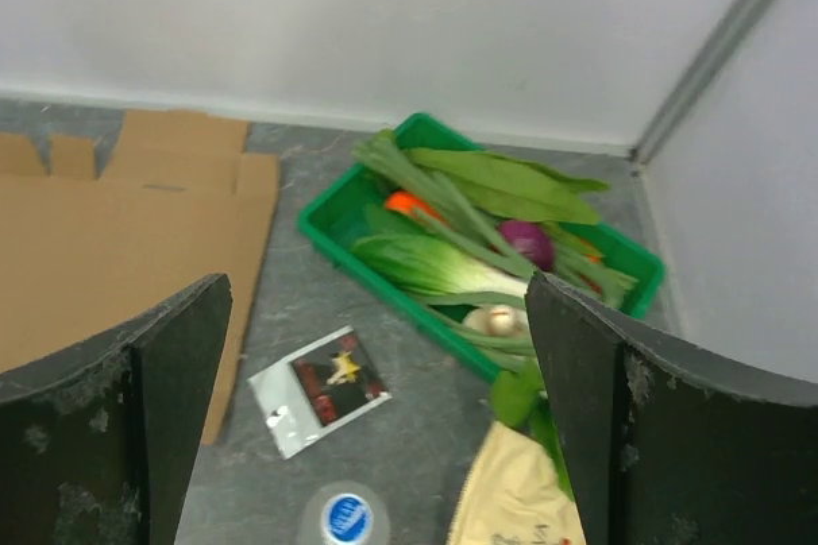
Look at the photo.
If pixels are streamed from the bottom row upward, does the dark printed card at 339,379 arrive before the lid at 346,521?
no

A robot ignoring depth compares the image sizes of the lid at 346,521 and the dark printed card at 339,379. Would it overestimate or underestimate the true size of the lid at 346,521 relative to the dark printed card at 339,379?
overestimate

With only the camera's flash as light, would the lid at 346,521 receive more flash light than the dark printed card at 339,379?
yes

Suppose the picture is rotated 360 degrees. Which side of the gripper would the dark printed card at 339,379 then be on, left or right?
left

